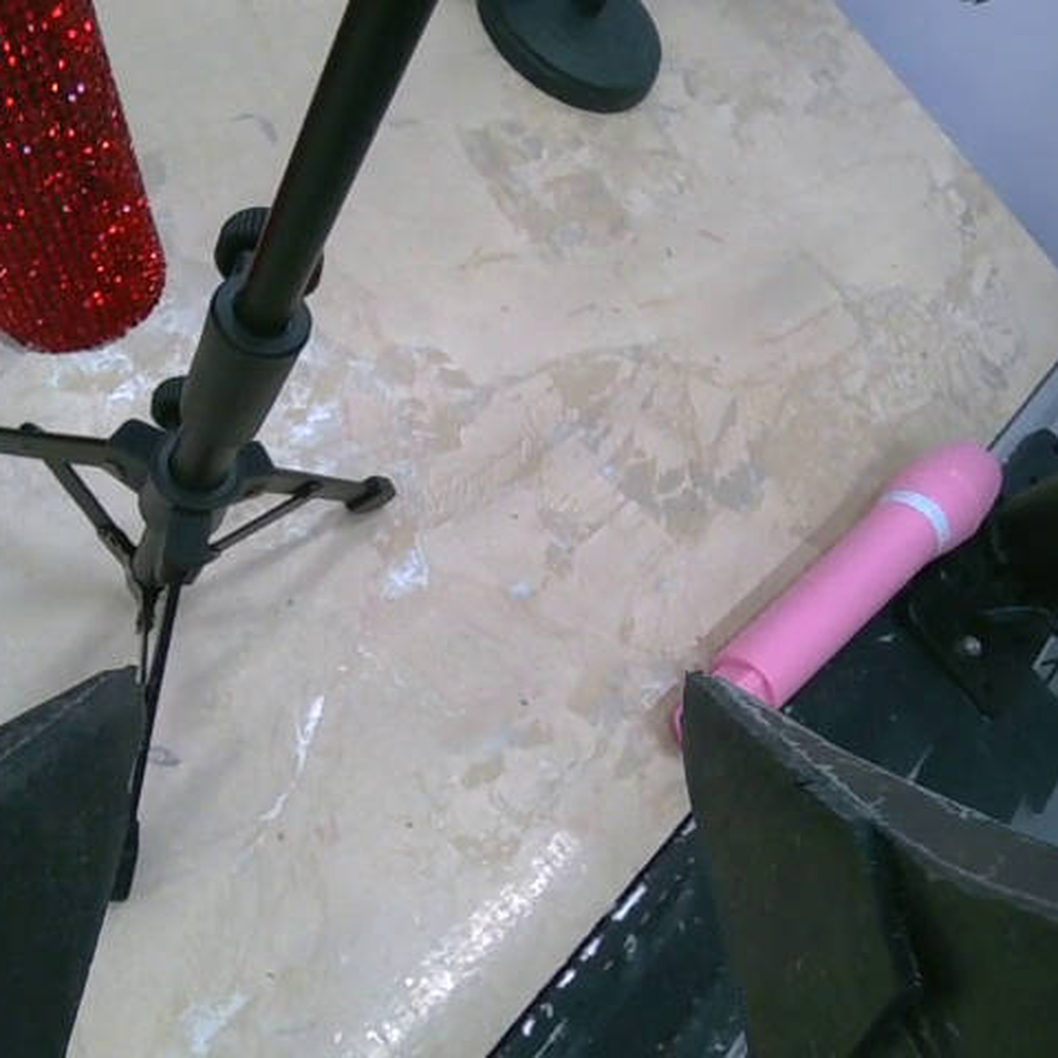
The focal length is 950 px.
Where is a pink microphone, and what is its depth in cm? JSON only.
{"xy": [937, 501], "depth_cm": 43.8}
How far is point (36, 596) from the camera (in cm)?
29.9
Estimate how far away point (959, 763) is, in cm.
42.7
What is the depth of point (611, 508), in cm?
40.8
